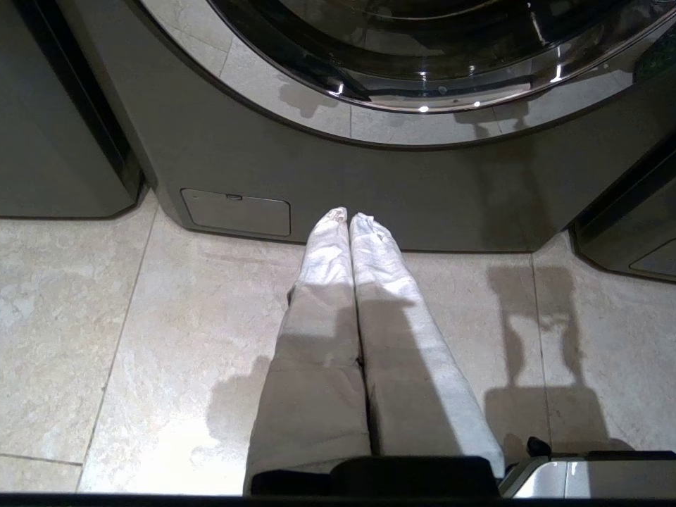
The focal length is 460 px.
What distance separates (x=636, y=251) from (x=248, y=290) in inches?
23.85

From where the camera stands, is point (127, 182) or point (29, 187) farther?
point (127, 182)

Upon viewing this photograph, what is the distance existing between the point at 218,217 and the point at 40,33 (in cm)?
33.2

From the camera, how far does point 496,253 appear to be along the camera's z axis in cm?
81.2

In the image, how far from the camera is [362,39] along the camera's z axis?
428mm

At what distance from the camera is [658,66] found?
1.426ft

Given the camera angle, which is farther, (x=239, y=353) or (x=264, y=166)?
(x=239, y=353)

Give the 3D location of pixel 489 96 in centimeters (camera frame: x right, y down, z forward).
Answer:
(14.5, -15.2, 46.0)

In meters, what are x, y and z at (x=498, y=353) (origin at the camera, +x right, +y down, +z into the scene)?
(0.249, 0.157, 0.740)

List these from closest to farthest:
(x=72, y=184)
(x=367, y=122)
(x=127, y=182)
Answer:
(x=367, y=122) → (x=72, y=184) → (x=127, y=182)

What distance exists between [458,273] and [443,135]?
342 mm

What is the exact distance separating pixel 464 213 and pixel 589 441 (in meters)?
0.380

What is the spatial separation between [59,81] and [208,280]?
356mm

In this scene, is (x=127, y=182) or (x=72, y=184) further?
(x=127, y=182)

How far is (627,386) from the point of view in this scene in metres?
0.733

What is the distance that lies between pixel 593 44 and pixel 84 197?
0.683 m

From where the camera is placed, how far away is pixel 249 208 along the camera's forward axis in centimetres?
68.5

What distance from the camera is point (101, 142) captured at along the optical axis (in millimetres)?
635

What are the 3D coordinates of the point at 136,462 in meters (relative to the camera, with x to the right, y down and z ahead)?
(-0.285, 0.295, 0.629)

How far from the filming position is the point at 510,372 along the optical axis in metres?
0.727

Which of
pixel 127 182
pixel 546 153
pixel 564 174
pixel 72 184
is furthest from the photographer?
pixel 127 182

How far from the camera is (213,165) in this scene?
23.30 inches

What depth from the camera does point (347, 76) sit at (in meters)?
0.448
